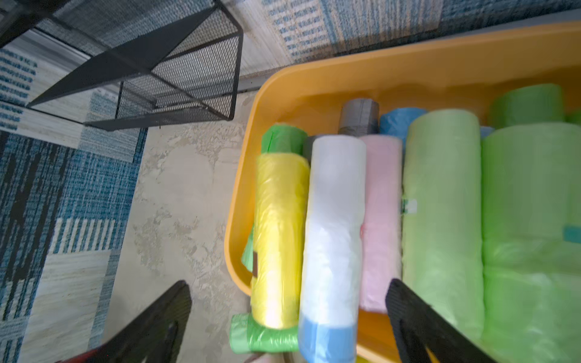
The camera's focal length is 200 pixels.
1. Work out how far the gripper fingertips are from the yellow roll at pixel (283,169). Use m.
0.096 m
2. Work out how far the gripper fingertips are from the shallow orange-yellow storage box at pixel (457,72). Use m.
0.235 m
3. Work out how far the gripper fingertips are from the pink roll at pixel (382,222). Use m.
0.101 m
4. Work out how far the gripper fingertips are from the green roll at pixel (440,233). Use m.
0.111 m
